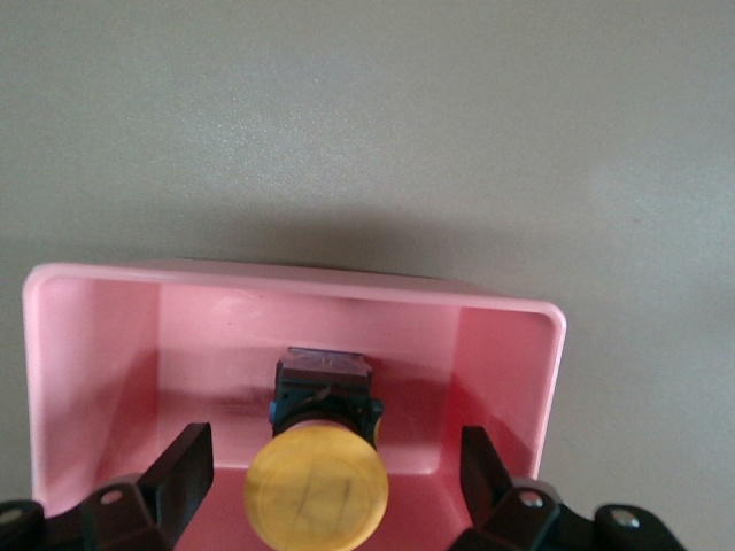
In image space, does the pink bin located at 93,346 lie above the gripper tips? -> yes
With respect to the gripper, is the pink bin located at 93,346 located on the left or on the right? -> left
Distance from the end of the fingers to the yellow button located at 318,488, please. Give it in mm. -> approx. 49 millimeters
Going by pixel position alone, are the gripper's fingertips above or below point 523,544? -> above
